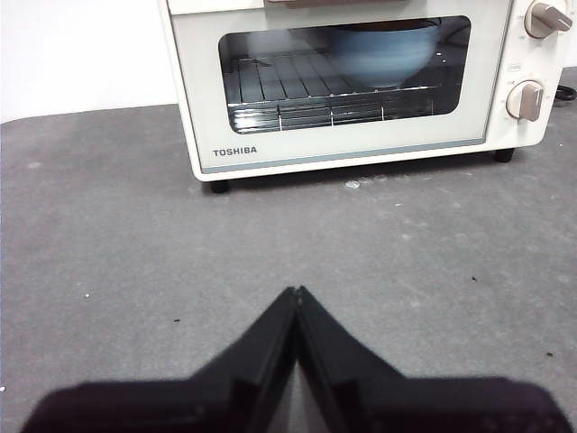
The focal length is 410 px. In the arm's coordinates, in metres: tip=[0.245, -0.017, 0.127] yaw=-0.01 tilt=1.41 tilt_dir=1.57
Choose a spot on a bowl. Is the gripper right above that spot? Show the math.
Bowl: pixel (380, 54)
Where the gripper would land: below the picture
Offset right in the picture ≈ 0.073 m
Offset up in the picture ≈ 0.290 m
Picture right, in the arm's axes = (cos(yaw), sin(yaw)) = (cos(-0.01), sin(-0.01)) = (1.000, -0.010)
Picture up, in the arm's axes = (-sin(yaw), cos(yaw)) = (0.010, 1.000)
Move = offset right * picture right + offset up * picture up = 0.073 * (1.000, -0.010) + 0.290 * (0.010, 1.000) = (0.076, 0.289) m
New position = tip + move = (0.245, -0.017) + (0.076, 0.289) = (0.321, 0.272) m
Length of the move = sqrt(0.076^2 + 0.289^2) = 0.299 m
Lined up (within 0.02 m)? 0.299 >= 0.02, so no
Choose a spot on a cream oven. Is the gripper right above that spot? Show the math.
Cream oven: pixel (473, 68)
Where the gripper would land: below the picture
Offset right in the picture ≈ 0.160 m
Offset up in the picture ≈ 0.300 m
Picture right, in the arm's axes = (cos(yaw), sin(yaw)) = (cos(-0.01), sin(-0.01)) = (1.000, -0.010)
Picture up, in the arm's axes = (-sin(yaw), cos(yaw)) = (0.010, 1.000)
Move = offset right * picture right + offset up * picture up = 0.160 * (1.000, -0.010) + 0.300 * (0.010, 1.000) = (0.163, 0.298) m
New position = tip + move = (0.245, -0.017) + (0.163, 0.298) = (0.408, 0.281) m
Length of the move = sqrt(0.163^2 + 0.298^2) = 0.340 m
Lined up (within 0.02 m)? 0.340 >= 0.02, so no
